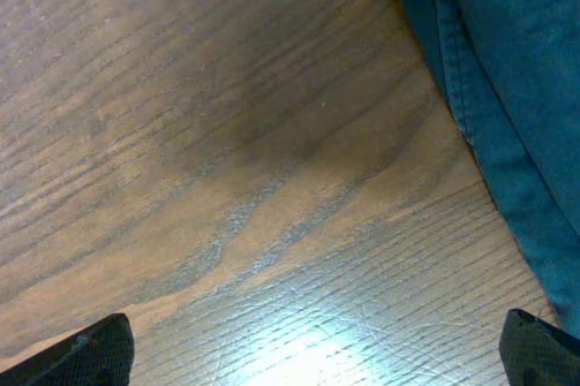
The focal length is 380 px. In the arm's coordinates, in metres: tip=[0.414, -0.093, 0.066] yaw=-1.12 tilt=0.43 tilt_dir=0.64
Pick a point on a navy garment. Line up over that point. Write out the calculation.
Navy garment: at (559, 73)
Spot straight below the gripper: (329, 281)
Error right in the image ≈ 0.095 m
Error up in the image ≈ 0.089 m
Image right, in the arm's axes = (cos(yaw), sin(yaw)) = (cos(-1.12), sin(-1.12)) = (0.436, -0.900)
Image up, in the arm's axes = (-sin(yaw), cos(yaw)) = (0.900, 0.436)
Move = error right · image right + error up · image up = 0.095 · (0.436, -0.900) + 0.089 · (0.900, 0.436) = (0.122, -0.047) m
Target = tip + move = (0.414, -0.093) + (0.122, -0.047) = (0.536, -0.140) m
Length of the move = √(0.122² + (-0.047)²) = 0.131 m
Lined up before the move (within 0.02 m)? 0.131 ≥ 0.02, so no
